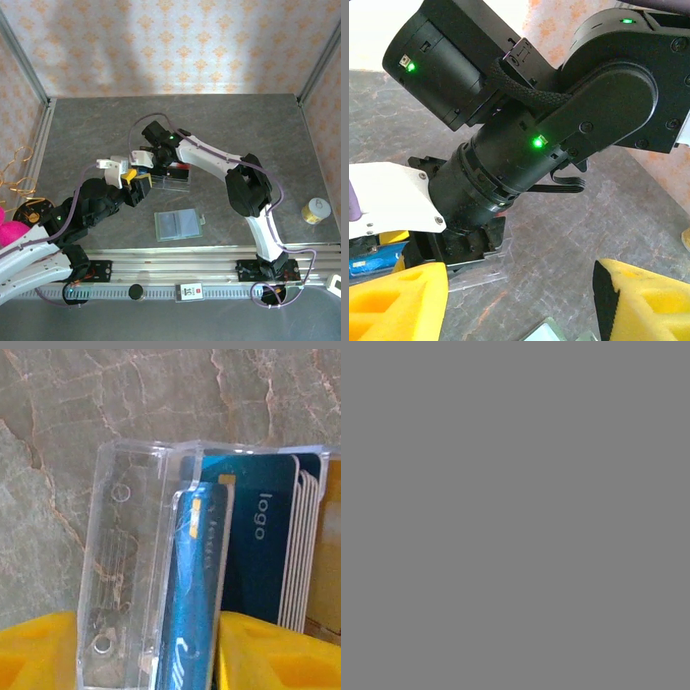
For the fingers to line up with the blue card seen at (188, 647), the hand should shift 0.9 cm right.
